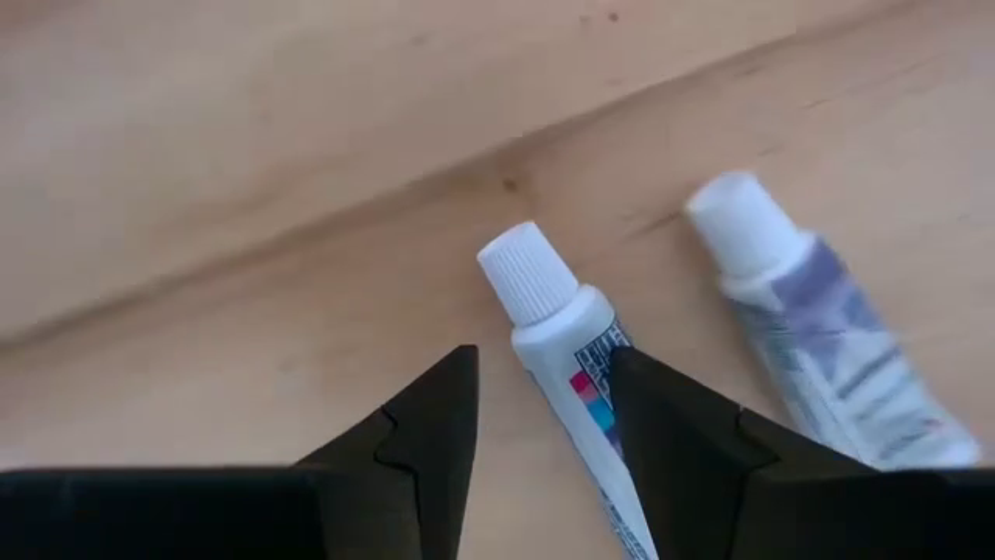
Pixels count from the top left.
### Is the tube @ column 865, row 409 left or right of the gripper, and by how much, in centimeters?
Close to 7.4 centimeters right.

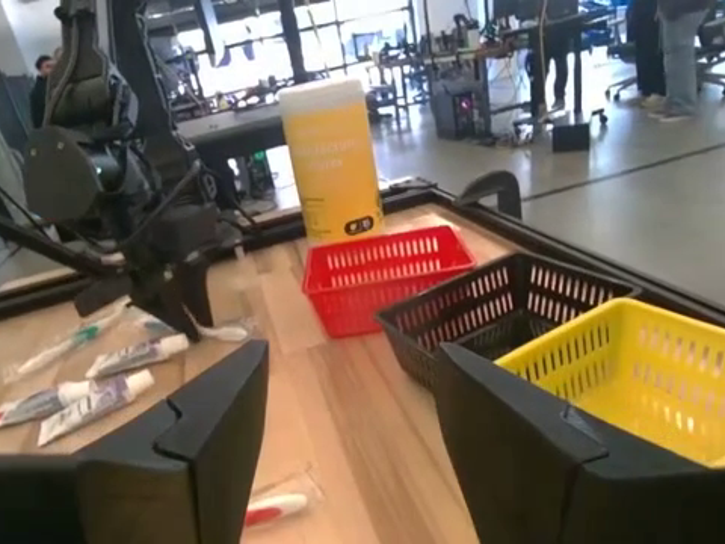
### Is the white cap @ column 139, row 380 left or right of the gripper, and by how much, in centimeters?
Close to 16.5 centimeters left.

